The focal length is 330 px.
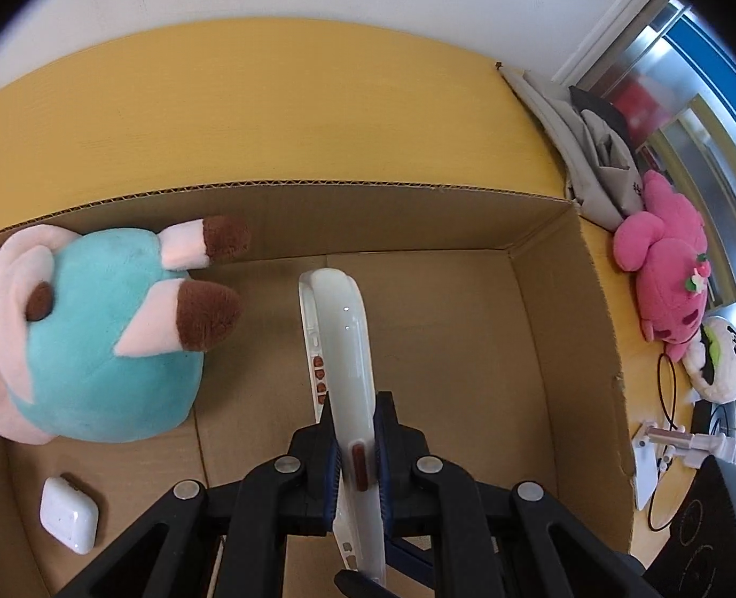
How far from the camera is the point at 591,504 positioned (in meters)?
0.177

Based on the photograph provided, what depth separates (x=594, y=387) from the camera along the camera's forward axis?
0.635 ft

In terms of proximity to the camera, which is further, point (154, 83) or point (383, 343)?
point (154, 83)

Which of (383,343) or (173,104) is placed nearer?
(383,343)

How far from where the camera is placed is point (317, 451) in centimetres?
8.2

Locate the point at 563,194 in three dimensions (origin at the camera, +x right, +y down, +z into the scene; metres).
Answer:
(0.261, -0.143, 0.368)

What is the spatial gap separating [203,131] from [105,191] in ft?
0.340

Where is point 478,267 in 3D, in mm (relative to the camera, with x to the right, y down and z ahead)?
(92, -26, 262)

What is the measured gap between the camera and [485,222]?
21.8cm

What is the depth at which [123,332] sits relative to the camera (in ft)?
0.283

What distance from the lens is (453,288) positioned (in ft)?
0.809

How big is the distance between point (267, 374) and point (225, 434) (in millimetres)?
45

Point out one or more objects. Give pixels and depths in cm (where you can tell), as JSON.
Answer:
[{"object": "panda plush", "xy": [720, 366]}, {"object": "white earbud case", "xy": [69, 516]}, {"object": "yellow table", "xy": [250, 104], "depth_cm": 26.9}, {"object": "pink-and-teal pig plush", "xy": [89, 350], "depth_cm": 7.9}, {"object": "translucent white phone case", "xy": [341, 350], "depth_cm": 8.5}, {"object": "pink plush", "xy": [669, 265]}]

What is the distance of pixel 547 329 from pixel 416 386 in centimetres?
12.4

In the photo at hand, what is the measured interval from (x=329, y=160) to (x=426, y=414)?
0.715 ft

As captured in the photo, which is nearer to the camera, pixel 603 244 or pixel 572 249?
pixel 572 249

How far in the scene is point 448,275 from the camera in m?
0.250

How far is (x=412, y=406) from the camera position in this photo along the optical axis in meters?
0.206
